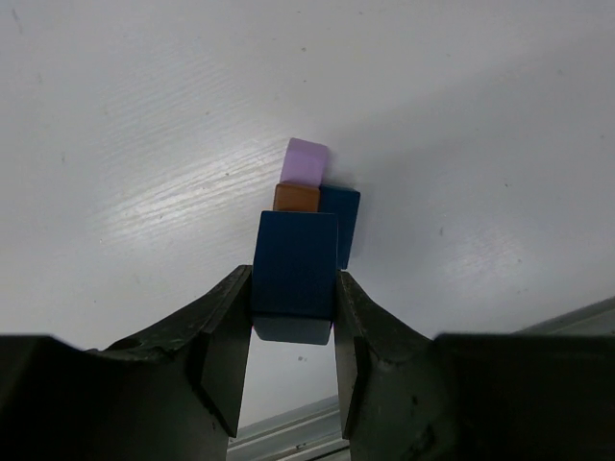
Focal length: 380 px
Question: If the pale purple block @ (306,157) gets picked up only if it is not closer to the camera than the blue block @ (295,256), does the pale purple block @ (306,157) get picked up?
A. no
B. yes
Answer: B. yes

Question: After exchanging the positions of the blue block @ (295,256) and the brown-orange block @ (293,197), would the camera see the brown-orange block @ (293,197) as the more distant of the two?
A. yes
B. no
Answer: B. no

